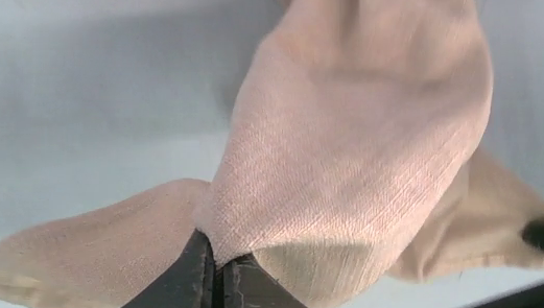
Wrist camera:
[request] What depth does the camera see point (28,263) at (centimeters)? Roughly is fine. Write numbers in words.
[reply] Nineteen centimetres
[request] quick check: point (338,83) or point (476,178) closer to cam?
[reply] Point (338,83)
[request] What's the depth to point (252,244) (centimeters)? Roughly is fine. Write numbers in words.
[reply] Twelve centimetres
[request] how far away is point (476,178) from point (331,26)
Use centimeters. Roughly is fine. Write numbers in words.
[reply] Seventeen centimetres
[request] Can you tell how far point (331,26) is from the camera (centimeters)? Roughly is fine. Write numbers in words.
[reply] Twenty-two centimetres
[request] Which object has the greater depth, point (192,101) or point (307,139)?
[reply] Point (192,101)
